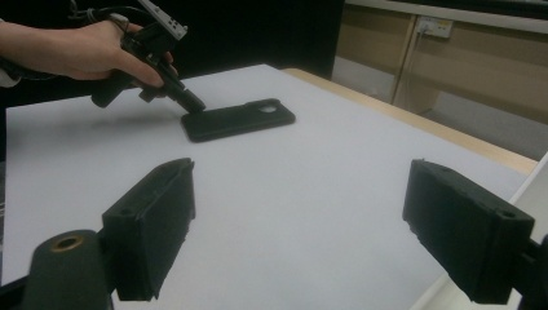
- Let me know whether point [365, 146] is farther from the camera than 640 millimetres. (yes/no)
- no
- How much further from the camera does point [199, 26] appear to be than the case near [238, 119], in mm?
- roughly 799 millimetres
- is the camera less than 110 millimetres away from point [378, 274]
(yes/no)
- no
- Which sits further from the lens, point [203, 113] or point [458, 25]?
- point [458, 25]
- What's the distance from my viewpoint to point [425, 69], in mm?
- roughly 1570 millimetres
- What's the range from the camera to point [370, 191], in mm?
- roughly 309 millimetres
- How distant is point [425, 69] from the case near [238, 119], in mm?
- roughly 1521 millimetres
